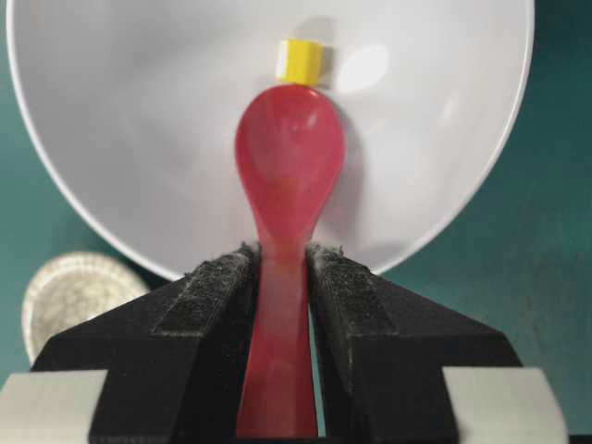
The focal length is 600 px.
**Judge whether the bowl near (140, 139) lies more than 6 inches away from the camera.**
Yes

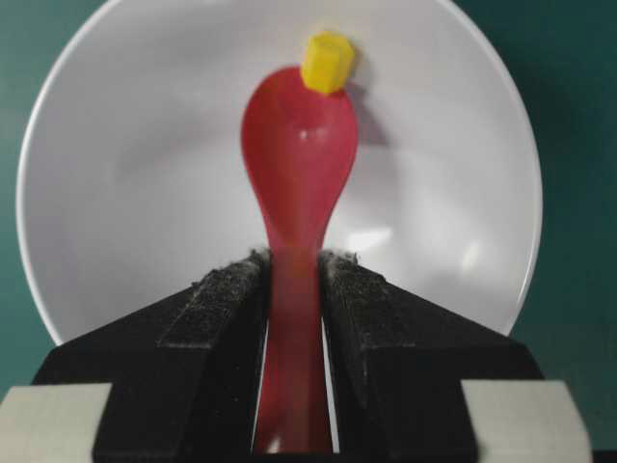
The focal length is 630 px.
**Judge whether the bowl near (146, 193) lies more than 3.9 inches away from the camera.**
Yes

